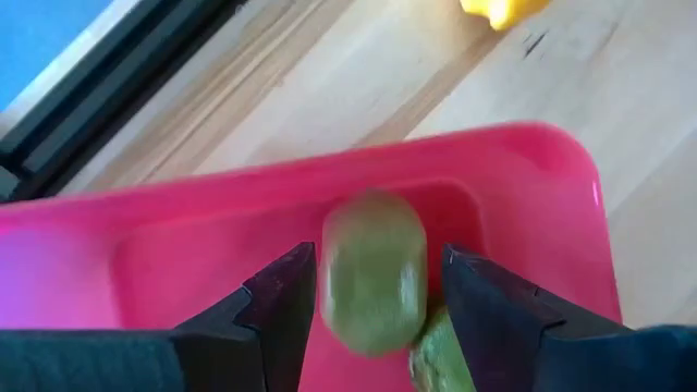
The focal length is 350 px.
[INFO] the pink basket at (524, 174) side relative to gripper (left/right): right
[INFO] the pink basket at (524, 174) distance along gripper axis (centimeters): 4.9
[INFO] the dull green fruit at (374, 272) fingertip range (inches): 0.3
